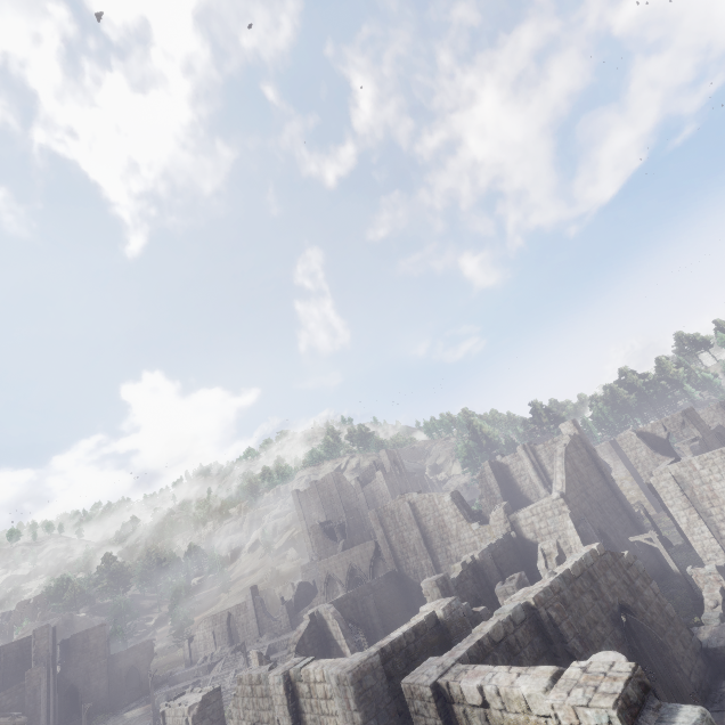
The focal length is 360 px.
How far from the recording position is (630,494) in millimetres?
53064

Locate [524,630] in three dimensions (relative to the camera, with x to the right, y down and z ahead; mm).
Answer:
(5118, 8523, 11416)

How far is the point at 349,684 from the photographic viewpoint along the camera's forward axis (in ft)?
37.4

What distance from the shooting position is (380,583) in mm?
35012

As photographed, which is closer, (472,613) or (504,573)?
(472,613)

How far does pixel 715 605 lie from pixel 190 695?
3372cm

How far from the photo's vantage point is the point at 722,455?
70.6 feet

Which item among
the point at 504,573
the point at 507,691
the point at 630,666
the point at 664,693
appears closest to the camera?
the point at 630,666

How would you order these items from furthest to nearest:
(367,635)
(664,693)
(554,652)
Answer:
(367,635) > (664,693) > (554,652)

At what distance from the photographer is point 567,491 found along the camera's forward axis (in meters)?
26.6

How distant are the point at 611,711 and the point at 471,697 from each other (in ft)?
11.7

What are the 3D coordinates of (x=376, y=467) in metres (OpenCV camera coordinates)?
(2.97, 22.16, 74.79)

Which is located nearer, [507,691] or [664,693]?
[507,691]

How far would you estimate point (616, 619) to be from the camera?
44.9 feet

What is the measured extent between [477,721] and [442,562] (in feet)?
89.5

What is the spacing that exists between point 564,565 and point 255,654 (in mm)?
23747

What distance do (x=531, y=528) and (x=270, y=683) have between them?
2050 cm

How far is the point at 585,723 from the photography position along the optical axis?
602 cm

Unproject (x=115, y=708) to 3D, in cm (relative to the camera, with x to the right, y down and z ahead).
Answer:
(-3354, 4740, 4933)

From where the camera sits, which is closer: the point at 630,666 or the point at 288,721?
the point at 630,666

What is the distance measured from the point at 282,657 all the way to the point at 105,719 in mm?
29236

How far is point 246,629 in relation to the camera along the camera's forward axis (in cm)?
4811

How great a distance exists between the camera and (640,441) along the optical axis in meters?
35.8
